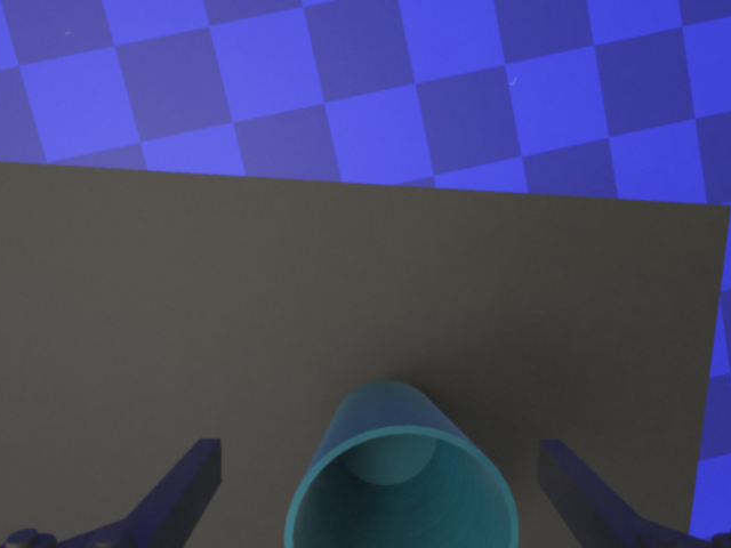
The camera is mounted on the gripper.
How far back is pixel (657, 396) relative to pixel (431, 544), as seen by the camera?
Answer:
49 millimetres.
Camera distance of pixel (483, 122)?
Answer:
253 millimetres.
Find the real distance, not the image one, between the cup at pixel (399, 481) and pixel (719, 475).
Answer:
188 millimetres.
